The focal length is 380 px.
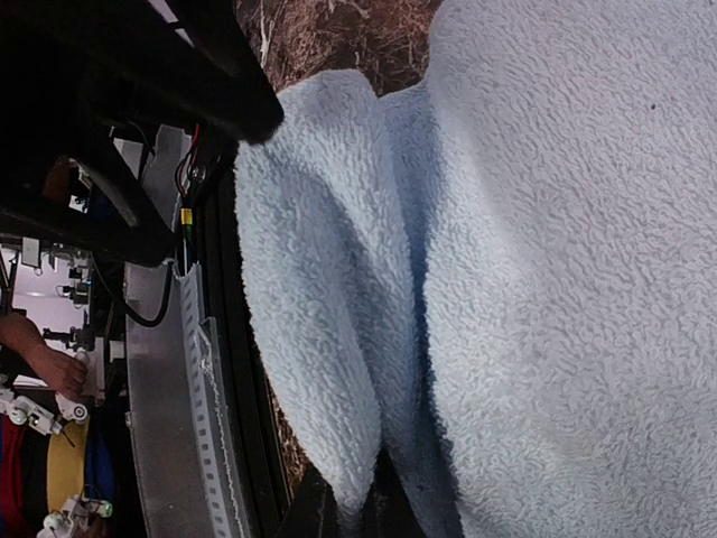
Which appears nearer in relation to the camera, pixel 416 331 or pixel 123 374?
pixel 416 331

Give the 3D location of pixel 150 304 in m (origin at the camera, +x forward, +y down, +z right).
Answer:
(0.420, 0.041, -0.238)

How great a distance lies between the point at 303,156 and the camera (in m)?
0.099

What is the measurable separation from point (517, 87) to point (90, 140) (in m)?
0.132

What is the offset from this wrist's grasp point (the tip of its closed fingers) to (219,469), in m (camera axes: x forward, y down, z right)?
(0.127, 0.079, -0.086)

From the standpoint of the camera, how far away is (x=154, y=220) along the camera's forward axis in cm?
11.6

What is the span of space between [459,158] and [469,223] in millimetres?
18

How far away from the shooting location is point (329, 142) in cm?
9.7

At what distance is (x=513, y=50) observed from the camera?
0.077m

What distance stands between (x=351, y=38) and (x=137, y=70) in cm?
12.8

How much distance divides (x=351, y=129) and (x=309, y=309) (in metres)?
0.048

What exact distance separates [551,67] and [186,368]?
30.2cm

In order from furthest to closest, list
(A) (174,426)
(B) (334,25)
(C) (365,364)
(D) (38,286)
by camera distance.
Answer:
(D) (38,286) → (A) (174,426) → (B) (334,25) → (C) (365,364)

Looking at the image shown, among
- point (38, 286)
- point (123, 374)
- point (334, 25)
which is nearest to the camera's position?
point (334, 25)

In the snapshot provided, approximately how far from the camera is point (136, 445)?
19.68 inches

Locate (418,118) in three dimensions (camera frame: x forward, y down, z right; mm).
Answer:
(104, -44, 20)

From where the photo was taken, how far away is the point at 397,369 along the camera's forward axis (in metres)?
0.088

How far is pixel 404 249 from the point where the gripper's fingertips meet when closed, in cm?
5.9

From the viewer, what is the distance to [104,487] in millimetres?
604

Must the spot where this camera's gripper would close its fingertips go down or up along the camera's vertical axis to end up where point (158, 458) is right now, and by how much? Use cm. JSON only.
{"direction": "down", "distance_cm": 16.7}

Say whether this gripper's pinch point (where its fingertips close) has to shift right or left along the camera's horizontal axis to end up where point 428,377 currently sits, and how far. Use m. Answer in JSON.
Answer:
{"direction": "right", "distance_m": 0.019}

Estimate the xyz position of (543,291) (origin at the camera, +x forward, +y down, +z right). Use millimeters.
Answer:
(71, 4, 40)

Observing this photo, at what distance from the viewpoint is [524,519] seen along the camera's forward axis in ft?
0.212

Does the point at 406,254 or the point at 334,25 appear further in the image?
the point at 334,25

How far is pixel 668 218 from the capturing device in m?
0.053

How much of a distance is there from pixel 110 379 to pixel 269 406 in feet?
1.985

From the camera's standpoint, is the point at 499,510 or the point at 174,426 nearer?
the point at 499,510
